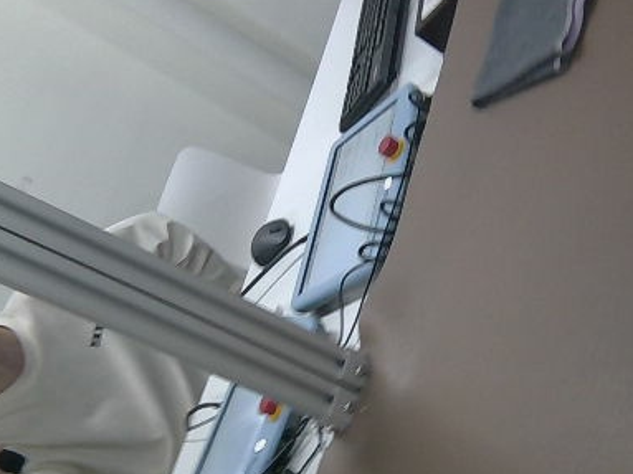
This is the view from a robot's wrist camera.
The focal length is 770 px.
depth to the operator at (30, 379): 1.54 m
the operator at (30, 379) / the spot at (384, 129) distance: 0.91 m
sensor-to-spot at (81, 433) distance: 1.58 m
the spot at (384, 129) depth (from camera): 1.08 m
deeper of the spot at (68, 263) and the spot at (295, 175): the spot at (295, 175)
